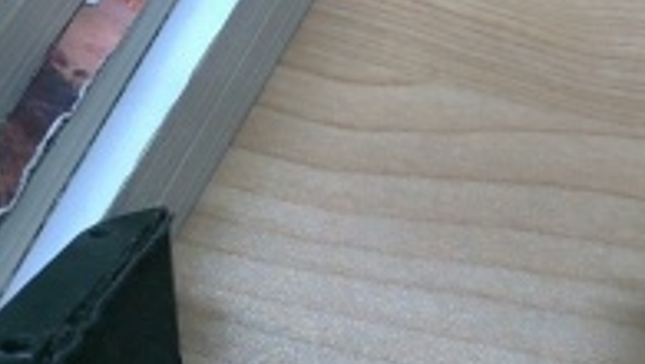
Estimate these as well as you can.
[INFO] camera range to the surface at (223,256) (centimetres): 11.3
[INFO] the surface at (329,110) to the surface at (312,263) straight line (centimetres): 2.9
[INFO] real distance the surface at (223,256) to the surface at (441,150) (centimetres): 4.0
